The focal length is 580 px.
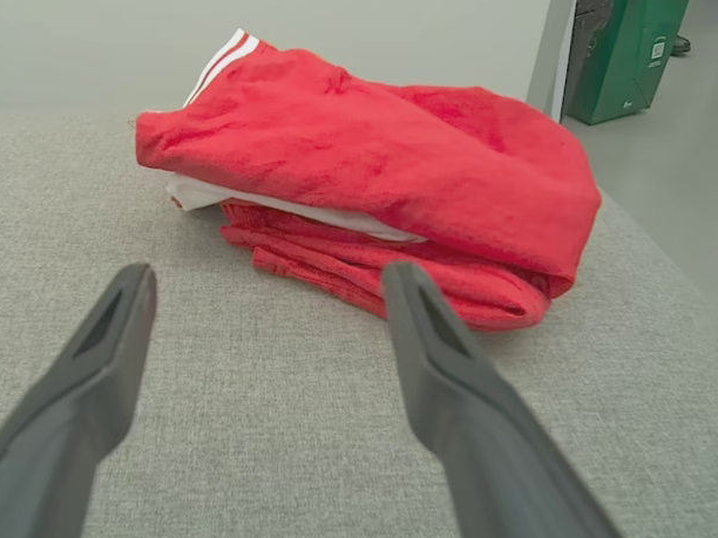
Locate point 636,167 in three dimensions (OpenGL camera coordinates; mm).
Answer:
(647, 246, -1488)

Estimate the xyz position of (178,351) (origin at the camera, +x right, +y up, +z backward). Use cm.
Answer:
(-7.5, -3.5, -23.7)

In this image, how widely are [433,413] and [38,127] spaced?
39.3cm

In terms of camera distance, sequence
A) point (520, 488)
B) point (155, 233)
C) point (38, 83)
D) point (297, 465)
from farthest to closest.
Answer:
point (38, 83) > point (155, 233) > point (297, 465) > point (520, 488)

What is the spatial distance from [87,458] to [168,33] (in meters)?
0.70

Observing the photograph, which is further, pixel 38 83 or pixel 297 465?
pixel 38 83

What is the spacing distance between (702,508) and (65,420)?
8.99 inches

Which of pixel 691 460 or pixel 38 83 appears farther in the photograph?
pixel 38 83

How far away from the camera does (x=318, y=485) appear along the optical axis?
0.21 meters

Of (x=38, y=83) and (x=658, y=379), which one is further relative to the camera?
(x=38, y=83)

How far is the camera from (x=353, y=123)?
0.865 ft

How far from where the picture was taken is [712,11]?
236.8cm

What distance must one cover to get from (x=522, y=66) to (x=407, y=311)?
29.24 inches

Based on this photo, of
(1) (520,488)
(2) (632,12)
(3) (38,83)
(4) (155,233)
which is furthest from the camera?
(2) (632,12)

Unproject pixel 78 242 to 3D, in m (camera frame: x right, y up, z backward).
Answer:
(-0.141, 0.013, -0.275)

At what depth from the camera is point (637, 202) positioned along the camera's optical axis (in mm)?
1352

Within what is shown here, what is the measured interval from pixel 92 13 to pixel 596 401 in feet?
2.19

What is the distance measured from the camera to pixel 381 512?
0.668 feet

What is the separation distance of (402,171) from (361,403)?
98mm

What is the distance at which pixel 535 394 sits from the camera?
0.25 metres

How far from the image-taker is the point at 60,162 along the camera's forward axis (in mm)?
335

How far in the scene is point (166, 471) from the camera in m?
0.20

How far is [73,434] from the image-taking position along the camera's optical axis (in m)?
0.07
